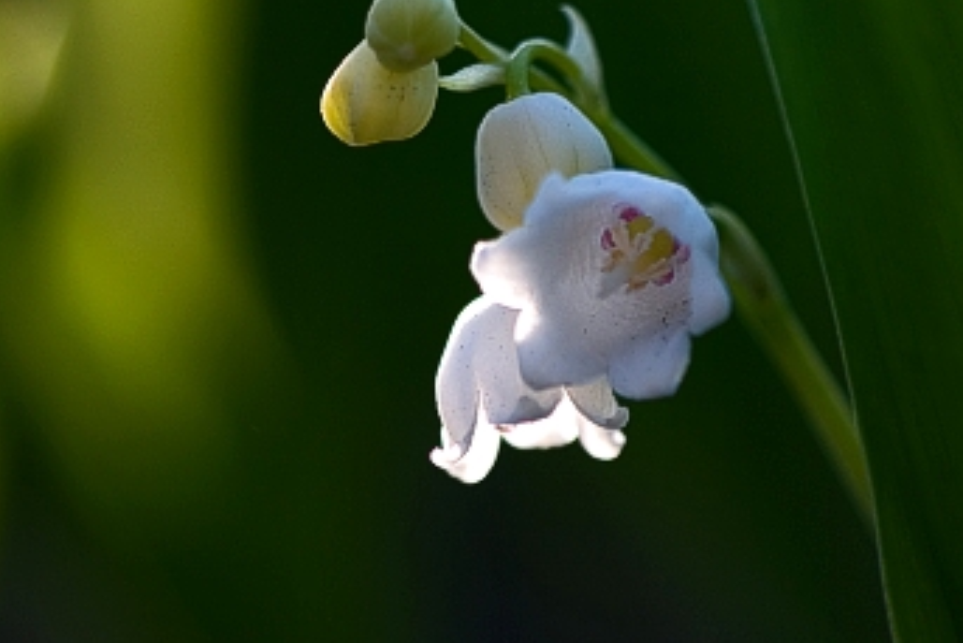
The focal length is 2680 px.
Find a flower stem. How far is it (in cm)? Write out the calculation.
Location: (736, 273)
Edge pixels: (467, 26), (871, 520)
Size in pixels = √((871 − 467)² + (520 − 26)²) = 638 px
True size ≈ 2.2 cm
Depth = focal length × true size ÷ size in pixels = 2680 × 2.2 ÷ 638 = 9.2 cm
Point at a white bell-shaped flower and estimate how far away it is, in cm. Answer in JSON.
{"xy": [607, 282], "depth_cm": 8.7}
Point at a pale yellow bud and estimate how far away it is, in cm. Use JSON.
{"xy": [532, 153], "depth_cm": 8.8}
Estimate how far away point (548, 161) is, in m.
0.09
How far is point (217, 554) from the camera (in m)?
0.14
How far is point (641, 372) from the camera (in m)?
0.09
